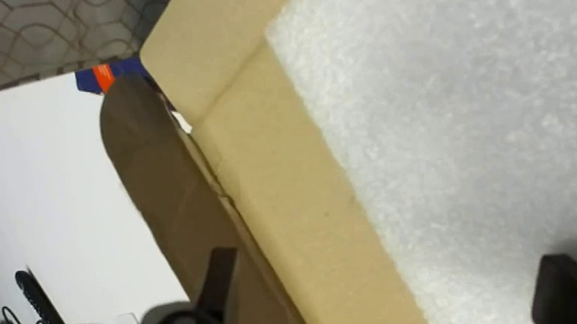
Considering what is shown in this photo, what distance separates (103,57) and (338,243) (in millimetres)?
122

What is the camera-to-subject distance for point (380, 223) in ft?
0.660

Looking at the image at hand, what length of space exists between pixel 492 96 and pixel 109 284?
1.952ft

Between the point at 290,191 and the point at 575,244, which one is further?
the point at 290,191

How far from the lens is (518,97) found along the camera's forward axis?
15.3 cm

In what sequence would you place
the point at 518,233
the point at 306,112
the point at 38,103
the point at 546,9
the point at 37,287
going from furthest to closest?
the point at 37,287, the point at 38,103, the point at 306,112, the point at 518,233, the point at 546,9

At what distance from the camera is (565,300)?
0.472 feet

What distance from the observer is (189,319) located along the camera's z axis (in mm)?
113

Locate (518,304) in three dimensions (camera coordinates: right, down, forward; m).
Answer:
(0.072, 0.045, 0.172)

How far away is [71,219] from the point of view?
68.1 centimetres

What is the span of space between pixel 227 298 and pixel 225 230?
111 mm

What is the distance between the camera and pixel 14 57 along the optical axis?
0.208 m

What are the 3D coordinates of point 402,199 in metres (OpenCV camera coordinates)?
(0.039, 0.013, 0.191)

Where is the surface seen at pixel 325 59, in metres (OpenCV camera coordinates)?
(0.013, -0.035, 0.195)

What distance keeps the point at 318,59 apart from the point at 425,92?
42mm

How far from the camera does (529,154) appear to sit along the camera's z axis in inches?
6.10

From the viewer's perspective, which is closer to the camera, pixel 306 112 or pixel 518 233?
pixel 518 233

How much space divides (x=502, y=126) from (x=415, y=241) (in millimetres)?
53

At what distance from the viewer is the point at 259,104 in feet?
0.723

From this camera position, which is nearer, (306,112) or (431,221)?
(431,221)

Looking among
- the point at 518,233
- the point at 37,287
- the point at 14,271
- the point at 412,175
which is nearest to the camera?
the point at 518,233

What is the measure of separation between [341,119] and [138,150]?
0.098m

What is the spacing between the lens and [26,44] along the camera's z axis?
20.9cm
